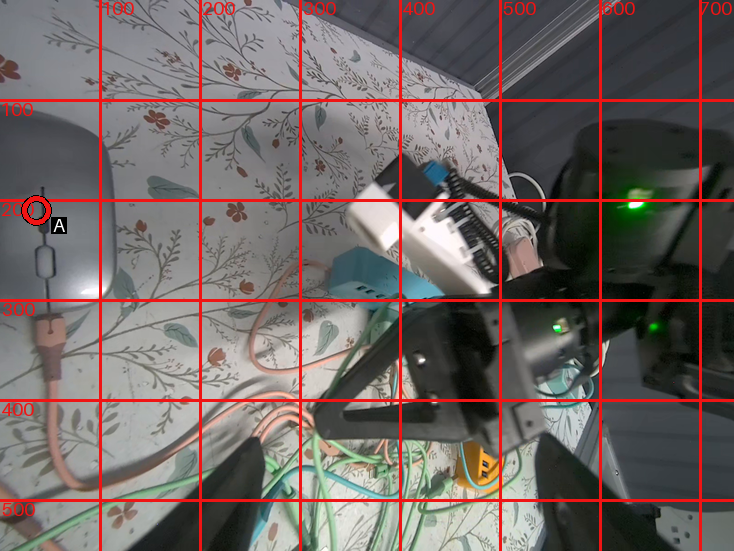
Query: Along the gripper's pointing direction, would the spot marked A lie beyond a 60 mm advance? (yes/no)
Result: yes
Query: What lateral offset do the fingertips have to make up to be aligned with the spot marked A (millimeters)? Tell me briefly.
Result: Maybe 188 mm left.
